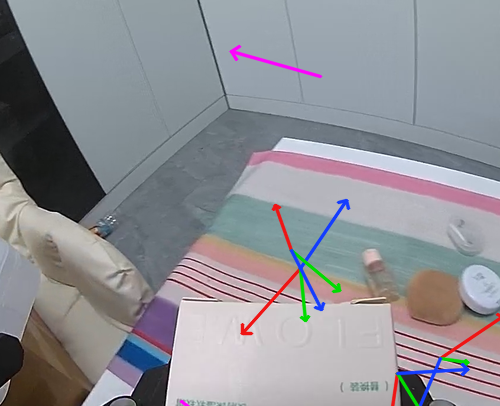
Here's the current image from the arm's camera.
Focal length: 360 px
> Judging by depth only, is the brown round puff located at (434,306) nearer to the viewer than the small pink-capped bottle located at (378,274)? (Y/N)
Y
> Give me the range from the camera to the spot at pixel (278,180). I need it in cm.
I'd say 55.3 centimeters.
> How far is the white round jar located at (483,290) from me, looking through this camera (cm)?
Roughly 31.6 centimeters from the viewpoint.
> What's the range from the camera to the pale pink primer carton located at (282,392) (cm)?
Depth: 7.3 centimeters.
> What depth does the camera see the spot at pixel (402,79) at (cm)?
The depth is 113.2 centimeters.
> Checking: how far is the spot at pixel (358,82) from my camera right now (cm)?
Somewhere near 125.6 centimeters.
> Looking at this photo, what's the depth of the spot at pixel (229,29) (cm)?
143.9 centimeters from the camera.
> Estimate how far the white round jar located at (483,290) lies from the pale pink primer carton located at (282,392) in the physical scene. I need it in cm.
approx 34.2 centimeters
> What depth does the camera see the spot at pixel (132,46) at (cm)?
I'd say 124.8 centimeters.
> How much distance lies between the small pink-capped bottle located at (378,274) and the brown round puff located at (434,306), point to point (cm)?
Around 7.8 centimeters, point to point.
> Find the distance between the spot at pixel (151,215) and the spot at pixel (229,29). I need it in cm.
83.8 centimeters or so.
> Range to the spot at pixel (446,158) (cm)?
The depth is 117.9 centimeters.
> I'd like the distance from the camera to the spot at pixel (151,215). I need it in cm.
Looks like 131.5 centimeters.
